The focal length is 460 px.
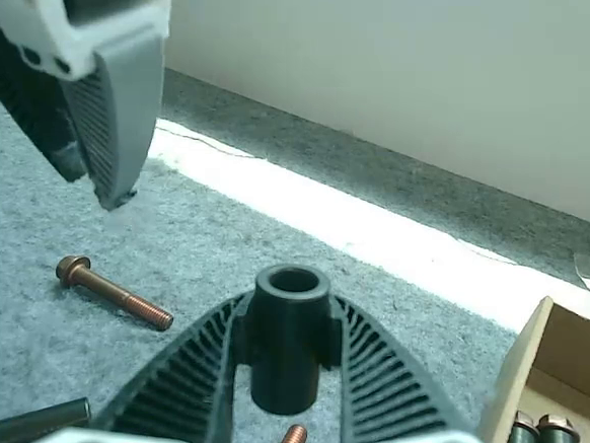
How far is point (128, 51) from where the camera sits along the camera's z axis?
0.12 meters

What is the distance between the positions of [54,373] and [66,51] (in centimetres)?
18.1

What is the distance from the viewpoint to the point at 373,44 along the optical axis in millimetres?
445

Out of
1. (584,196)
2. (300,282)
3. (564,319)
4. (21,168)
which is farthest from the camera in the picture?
(584,196)

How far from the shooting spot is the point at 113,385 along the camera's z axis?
0.760 feet

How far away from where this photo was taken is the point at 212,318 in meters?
0.12

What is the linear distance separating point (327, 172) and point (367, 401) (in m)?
0.35

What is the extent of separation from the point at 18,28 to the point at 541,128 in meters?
0.42

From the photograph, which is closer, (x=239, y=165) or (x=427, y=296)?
(x=427, y=296)

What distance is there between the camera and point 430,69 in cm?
43.0

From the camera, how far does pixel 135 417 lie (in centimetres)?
8.2

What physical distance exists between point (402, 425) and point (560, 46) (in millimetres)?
396

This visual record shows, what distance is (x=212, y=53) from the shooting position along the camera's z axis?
543 millimetres

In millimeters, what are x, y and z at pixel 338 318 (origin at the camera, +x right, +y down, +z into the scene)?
(11, 25, 117)

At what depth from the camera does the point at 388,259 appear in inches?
13.35

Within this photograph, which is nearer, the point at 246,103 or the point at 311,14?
the point at 311,14

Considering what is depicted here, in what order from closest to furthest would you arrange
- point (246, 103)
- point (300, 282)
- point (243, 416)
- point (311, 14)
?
1. point (300, 282)
2. point (243, 416)
3. point (311, 14)
4. point (246, 103)

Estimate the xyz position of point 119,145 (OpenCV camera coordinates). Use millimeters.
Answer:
(-52, -23, 139)

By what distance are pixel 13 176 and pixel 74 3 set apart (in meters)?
0.30

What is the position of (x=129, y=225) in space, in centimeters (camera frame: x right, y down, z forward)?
(-11.7, 0.3, 32.9)

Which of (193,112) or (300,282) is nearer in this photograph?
(300,282)

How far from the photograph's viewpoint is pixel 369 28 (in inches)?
17.31
